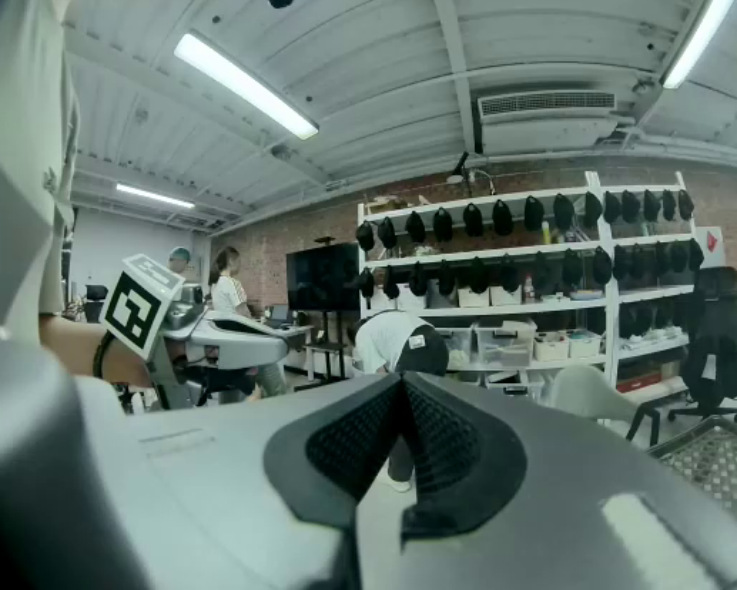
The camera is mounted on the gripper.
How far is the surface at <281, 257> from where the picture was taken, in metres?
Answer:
3.504 m or so.
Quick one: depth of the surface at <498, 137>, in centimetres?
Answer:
That's 142.8 cm.
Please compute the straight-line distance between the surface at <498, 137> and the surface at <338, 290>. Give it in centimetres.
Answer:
Roughly 220.0 cm.
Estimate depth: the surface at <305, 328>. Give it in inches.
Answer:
Approximately 115.4 in.
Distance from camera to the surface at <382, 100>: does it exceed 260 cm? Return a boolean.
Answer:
false
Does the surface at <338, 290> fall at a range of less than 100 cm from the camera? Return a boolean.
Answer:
false
